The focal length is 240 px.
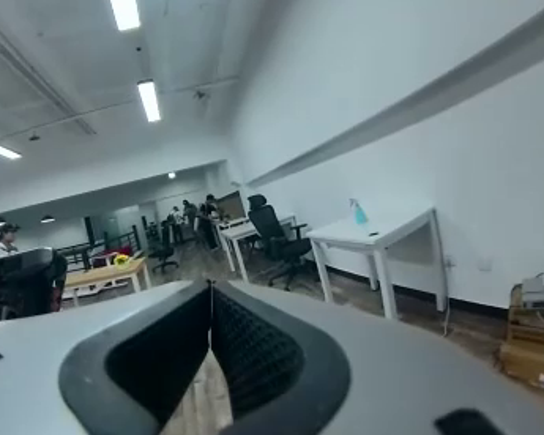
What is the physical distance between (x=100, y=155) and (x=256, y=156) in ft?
10.54

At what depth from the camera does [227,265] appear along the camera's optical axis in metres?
4.57

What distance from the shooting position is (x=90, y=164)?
3.77m

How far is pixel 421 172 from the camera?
5.158 ft

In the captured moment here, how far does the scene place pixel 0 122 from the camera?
7.107 ft

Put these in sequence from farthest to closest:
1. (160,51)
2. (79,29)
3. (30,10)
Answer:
(160,51) → (79,29) → (30,10)

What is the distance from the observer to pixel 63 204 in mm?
4198

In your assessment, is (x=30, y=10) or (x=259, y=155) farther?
(x=259, y=155)

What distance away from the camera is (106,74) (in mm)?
2387

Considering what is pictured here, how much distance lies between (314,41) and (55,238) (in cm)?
621.9

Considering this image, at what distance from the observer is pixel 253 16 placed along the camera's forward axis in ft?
6.81

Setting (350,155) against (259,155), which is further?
(259,155)

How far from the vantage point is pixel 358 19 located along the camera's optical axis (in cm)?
126.1

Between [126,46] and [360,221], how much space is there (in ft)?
10.47

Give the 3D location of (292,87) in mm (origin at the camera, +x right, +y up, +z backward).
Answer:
(262, 1309, -2237)

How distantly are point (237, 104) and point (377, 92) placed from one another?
9.406ft

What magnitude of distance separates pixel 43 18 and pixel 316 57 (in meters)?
2.75

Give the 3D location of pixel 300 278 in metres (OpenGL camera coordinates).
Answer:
(0.368, -0.769, -3.124)

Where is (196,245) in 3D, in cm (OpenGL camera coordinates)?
(-199.9, -79.5, -625.9)

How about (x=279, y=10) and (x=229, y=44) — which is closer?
(x=279, y=10)

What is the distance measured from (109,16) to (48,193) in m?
3.87

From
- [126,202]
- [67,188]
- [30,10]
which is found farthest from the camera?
[126,202]

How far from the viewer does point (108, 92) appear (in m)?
2.79
